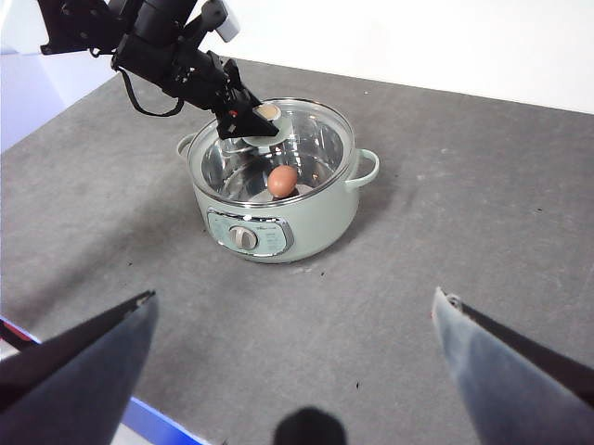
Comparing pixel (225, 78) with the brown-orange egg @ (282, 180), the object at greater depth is the brown-orange egg @ (282, 180).
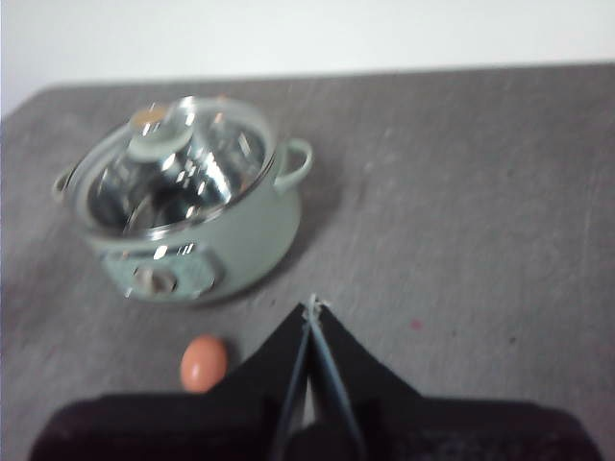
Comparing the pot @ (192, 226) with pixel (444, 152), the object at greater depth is pixel (444, 152).
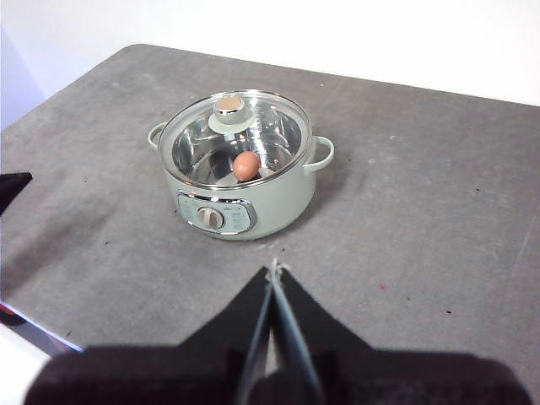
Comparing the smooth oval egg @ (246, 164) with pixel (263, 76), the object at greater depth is pixel (263, 76).
